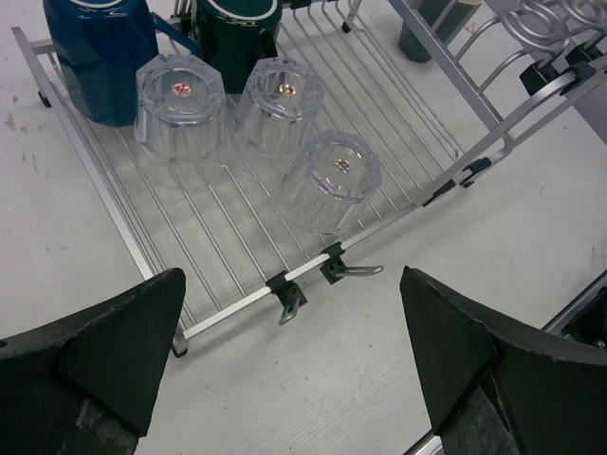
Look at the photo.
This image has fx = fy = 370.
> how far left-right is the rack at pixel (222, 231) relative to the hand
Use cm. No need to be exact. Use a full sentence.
Compared with the fingertips, the rack at pixel (222, 231) sits off to the side by 8 centimetres left.
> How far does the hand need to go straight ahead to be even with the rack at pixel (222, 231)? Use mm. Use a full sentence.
The approach-axis offset between the TCP and the rack at pixel (222, 231) is 175 millimetres.
